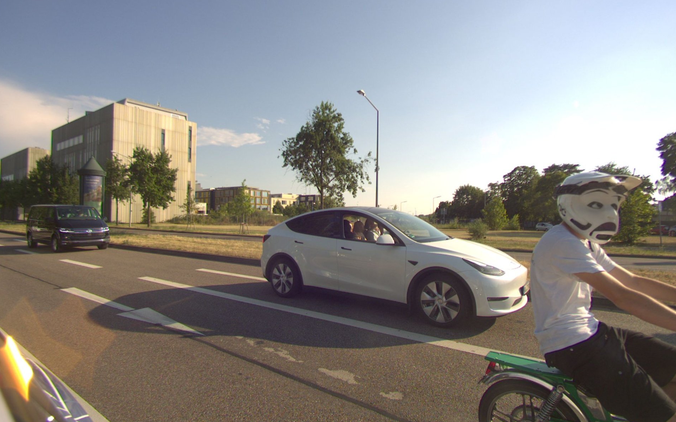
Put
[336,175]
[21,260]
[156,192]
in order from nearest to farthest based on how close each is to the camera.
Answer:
[21,260], [336,175], [156,192]

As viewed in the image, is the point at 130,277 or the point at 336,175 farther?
the point at 336,175

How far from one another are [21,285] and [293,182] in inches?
882

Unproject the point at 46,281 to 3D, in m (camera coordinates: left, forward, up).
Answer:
(6.77, 8.14, -1.58)

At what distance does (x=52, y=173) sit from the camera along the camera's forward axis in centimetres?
6991

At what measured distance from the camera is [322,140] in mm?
26917

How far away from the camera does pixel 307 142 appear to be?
2756cm

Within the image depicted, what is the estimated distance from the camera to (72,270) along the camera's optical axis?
978cm

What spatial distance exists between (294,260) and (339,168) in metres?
21.8

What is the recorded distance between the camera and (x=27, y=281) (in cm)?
809

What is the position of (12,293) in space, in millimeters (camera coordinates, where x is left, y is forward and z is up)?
(6300, 6783, -1563)

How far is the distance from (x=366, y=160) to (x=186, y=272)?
2134 centimetres

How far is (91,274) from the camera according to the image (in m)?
9.16

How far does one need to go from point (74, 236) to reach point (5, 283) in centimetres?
729

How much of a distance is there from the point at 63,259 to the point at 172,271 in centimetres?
565

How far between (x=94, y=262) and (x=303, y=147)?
1804cm

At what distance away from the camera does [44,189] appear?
221ft

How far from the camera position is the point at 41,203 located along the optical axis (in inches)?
2654

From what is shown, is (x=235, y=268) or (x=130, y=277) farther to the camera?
(x=235, y=268)

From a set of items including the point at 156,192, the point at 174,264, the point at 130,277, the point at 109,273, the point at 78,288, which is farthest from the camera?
the point at 156,192

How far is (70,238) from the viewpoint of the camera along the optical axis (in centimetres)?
1431

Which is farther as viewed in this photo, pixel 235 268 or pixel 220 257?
pixel 220 257

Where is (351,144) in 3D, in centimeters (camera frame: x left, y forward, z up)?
(-113, 2940, 533)
